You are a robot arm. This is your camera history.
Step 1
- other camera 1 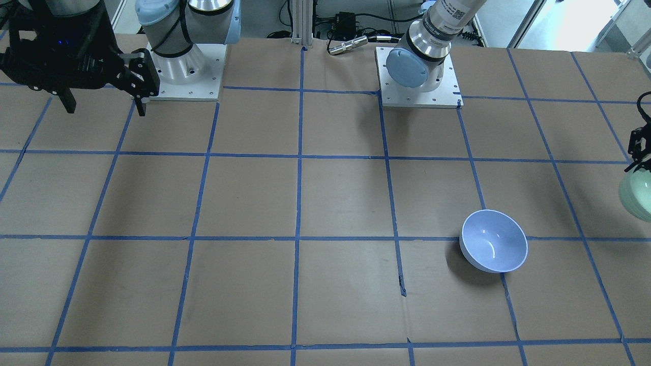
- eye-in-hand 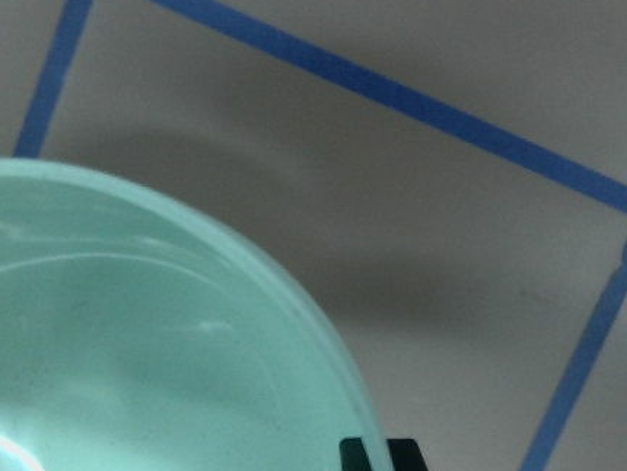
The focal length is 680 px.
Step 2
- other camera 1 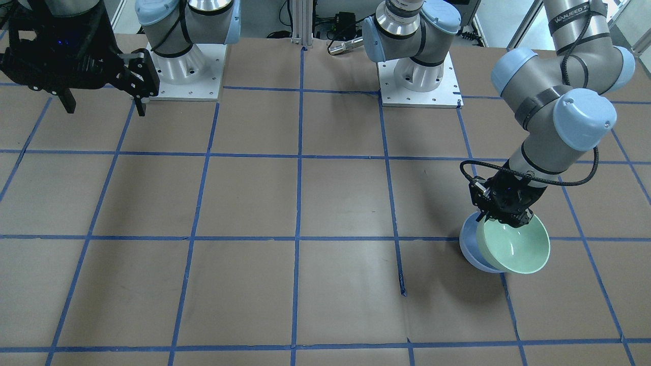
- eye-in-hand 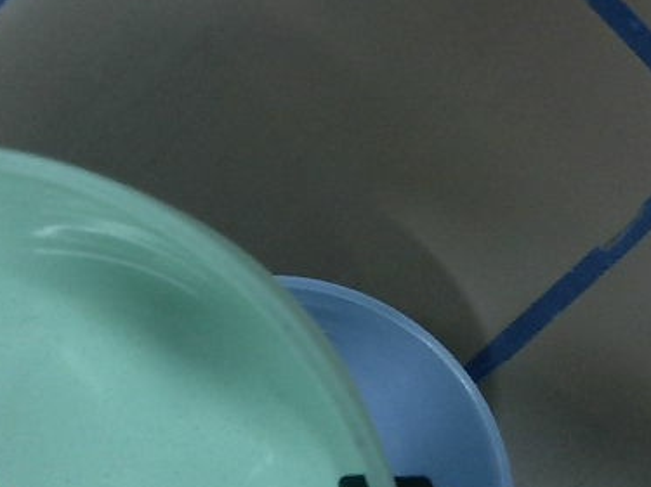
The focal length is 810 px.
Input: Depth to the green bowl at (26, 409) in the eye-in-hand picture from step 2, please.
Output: 0.185 m.
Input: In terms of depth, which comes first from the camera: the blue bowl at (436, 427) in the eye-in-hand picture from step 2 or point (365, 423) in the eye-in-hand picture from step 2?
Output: Point (365, 423) in the eye-in-hand picture from step 2.
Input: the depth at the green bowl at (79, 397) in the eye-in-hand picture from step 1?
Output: 0.183 m.
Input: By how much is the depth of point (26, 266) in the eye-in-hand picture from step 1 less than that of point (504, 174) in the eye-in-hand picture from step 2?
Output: 0.155 m.
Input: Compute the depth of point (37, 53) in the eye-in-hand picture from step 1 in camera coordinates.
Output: 0.253 m.
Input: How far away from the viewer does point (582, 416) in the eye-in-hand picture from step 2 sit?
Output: 0.347 m.
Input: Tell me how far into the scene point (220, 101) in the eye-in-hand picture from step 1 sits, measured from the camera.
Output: 0.257 m.
